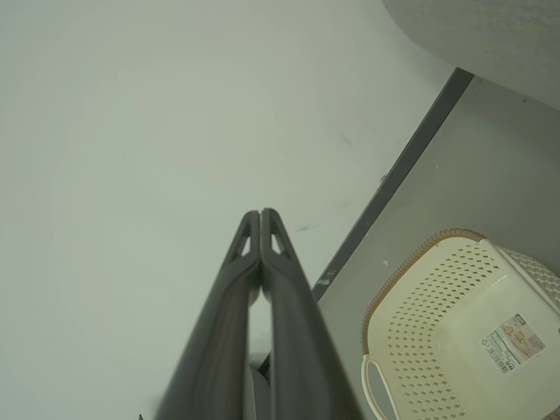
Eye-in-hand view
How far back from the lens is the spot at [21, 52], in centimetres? 36.8 cm
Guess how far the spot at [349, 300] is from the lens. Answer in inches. 31.3 in
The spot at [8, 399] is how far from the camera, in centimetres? 106.4 cm
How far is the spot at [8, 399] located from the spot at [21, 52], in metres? 1.509 m
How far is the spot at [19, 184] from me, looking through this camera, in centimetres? 49.9 cm
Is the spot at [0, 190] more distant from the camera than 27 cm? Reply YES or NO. YES
